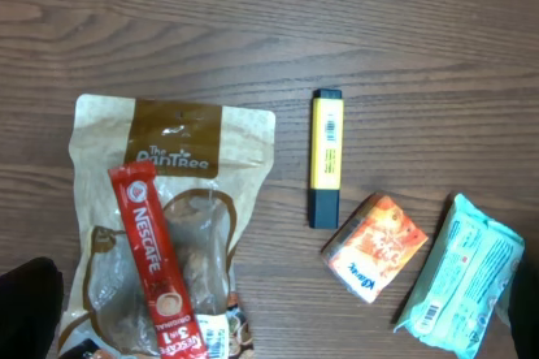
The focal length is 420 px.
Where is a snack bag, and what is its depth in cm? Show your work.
Pixel: (477, 251)
Edge pixels: (427, 262), (499, 296)
Apparent size = sqrt((499 - 427)**2 + (296 - 262)**2) = 80 px
Actual size ~ 7.0 cm
Depth = focal length * actual size / apparent size = 420 * 7.0 / 80 = 36.8 cm
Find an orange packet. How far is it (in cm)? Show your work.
Pixel: (378, 238)
Edge pixels: (342, 280), (403, 213)
Apparent size = sqrt((403 - 342)**2 + (280 - 213)**2) = 91 px
Actual size ~ 7.5 cm
Depth = focal length * actual size / apparent size = 420 * 7.5 / 91 = 34.6 cm
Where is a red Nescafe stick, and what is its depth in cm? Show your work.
Pixel: (133, 172)
Edge pixels: (139, 271), (177, 260)
Apparent size = sqrt((177 - 139)**2 + (271 - 260)**2) = 40 px
Actual size ~ 2.8 cm
Depth = focal length * actual size / apparent size = 420 * 2.8 / 40 = 29.4 cm
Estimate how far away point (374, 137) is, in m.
0.373
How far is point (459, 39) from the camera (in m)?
0.386
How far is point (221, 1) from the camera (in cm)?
34.9
